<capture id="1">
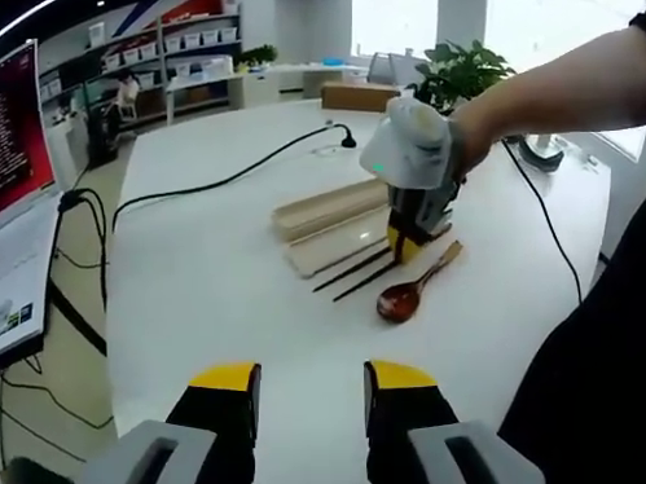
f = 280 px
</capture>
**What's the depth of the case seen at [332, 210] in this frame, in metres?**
About 0.397 metres

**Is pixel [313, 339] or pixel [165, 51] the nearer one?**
Pixel [313, 339]

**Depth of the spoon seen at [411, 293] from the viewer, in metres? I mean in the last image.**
About 0.280 metres

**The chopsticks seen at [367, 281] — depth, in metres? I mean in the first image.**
About 0.314 metres

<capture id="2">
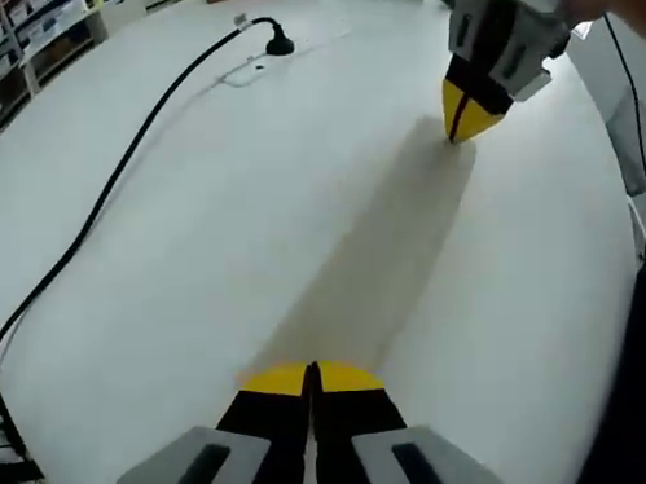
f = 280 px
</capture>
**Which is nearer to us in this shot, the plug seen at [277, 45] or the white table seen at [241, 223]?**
The white table

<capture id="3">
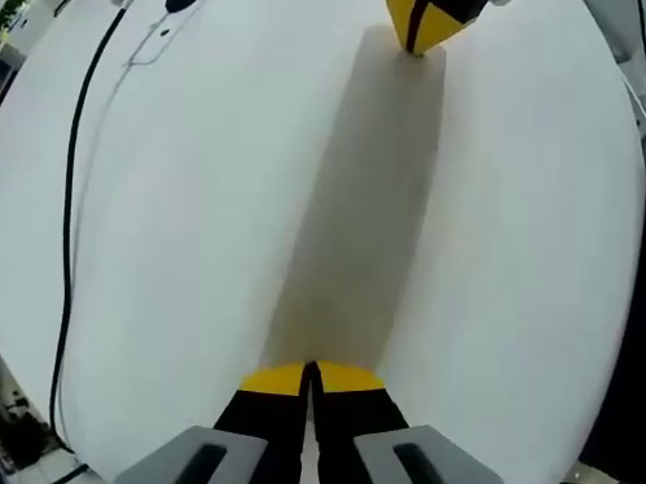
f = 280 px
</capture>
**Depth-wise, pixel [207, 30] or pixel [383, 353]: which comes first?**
Pixel [383, 353]

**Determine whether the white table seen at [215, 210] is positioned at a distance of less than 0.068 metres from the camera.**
No

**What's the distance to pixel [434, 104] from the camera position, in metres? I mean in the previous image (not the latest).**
About 0.256 metres

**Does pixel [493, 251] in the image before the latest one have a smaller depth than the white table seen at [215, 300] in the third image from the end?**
Yes

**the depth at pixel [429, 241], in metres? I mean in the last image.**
About 0.148 metres

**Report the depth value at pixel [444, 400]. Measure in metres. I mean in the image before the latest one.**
About 0.138 metres

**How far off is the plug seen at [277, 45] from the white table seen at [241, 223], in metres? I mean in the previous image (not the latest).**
About 0.249 metres

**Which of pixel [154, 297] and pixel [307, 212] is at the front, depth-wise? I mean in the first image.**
Pixel [154, 297]

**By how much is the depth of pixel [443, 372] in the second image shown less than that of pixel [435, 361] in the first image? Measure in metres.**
0.087 metres

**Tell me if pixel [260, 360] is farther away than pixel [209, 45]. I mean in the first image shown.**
No

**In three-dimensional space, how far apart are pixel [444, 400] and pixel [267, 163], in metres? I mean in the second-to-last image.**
About 0.211 metres

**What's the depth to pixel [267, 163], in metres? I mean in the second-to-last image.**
About 0.206 metres

